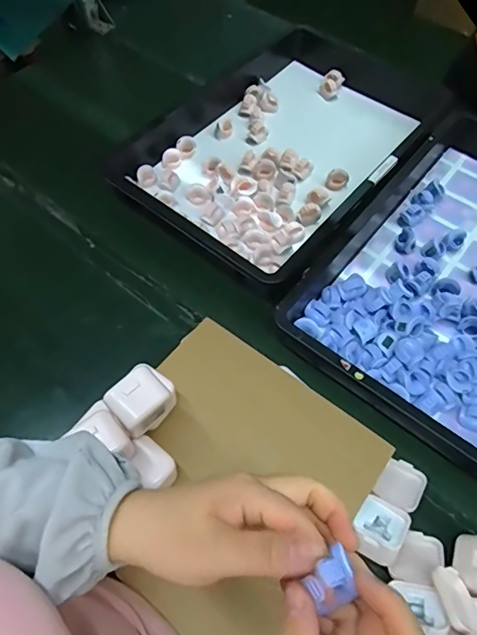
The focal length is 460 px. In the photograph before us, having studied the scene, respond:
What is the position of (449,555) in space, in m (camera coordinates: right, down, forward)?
(0.222, 0.251, 0.488)

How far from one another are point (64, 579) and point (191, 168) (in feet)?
2.252

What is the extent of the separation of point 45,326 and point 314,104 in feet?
2.146

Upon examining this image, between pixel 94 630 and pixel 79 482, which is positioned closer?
pixel 79 482

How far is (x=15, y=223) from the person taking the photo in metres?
0.754

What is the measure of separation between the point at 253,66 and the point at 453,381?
698mm

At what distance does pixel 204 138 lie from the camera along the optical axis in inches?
33.20

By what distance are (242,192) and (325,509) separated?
573mm

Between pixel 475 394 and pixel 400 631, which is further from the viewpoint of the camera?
pixel 475 394

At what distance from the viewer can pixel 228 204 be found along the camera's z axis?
0.751 m

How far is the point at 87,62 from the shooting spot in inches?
39.15

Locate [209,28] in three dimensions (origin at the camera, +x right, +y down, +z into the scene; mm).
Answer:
(-67, -664, 1063)

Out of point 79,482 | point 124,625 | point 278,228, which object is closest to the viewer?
point 79,482

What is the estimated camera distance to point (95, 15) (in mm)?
1017

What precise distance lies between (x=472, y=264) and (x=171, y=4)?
34.76 inches

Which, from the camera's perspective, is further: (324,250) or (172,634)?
(324,250)

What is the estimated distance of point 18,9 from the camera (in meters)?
0.992

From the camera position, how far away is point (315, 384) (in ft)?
2.070

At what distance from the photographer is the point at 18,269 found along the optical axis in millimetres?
701

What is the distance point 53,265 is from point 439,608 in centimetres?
64.5

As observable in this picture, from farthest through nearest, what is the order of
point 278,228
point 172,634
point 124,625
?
point 278,228 → point 172,634 → point 124,625

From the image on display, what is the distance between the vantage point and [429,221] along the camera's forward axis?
753 mm

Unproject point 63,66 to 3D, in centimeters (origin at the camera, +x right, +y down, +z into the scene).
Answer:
(-36.7, -52.8, 97.4)
